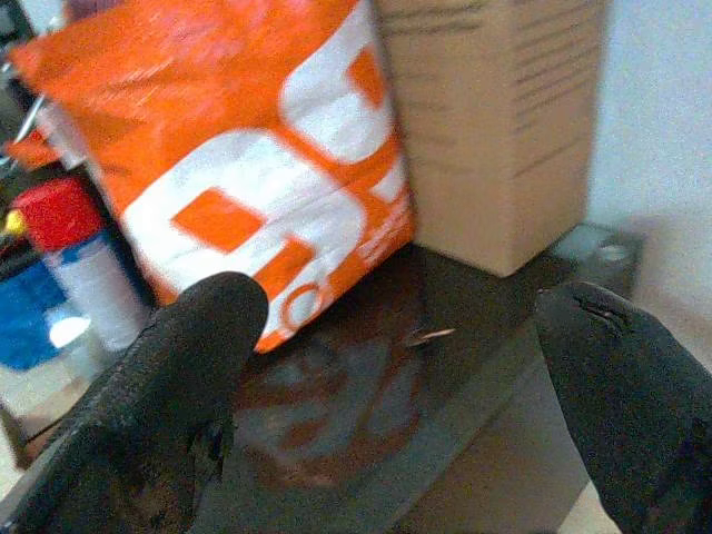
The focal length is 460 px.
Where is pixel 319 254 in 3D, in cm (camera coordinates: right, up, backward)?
(-4.3, 1.6, -46.6)

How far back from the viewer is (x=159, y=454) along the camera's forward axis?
0.061 metres

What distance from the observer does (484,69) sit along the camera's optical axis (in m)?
0.402

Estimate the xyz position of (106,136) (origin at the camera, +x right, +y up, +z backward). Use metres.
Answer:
(-0.208, 0.109, -0.363)

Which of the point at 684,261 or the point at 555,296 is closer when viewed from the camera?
the point at 555,296

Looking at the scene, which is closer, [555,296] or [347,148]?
[555,296]

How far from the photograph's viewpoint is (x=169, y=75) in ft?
1.131

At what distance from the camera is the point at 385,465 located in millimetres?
363

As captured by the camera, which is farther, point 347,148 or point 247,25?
point 347,148

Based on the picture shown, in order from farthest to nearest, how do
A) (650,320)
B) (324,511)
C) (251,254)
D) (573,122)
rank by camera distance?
(573,122) > (251,254) > (324,511) > (650,320)

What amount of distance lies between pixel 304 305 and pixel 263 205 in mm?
120

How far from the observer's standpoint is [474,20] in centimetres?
38.5

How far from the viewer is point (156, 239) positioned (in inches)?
15.89

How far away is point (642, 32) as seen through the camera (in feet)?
1.496

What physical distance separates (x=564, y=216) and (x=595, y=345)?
52.5 cm

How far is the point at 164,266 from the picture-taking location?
419mm

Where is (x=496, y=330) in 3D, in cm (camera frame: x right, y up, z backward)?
(13.7, -6.2, -45.3)

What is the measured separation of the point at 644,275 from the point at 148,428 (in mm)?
661

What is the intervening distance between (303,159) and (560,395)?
14.46 inches

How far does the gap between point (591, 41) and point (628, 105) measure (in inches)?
3.91

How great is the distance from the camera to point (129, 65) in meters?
0.338

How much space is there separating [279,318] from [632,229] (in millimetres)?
453

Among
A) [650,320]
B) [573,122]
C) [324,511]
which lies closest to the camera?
[650,320]
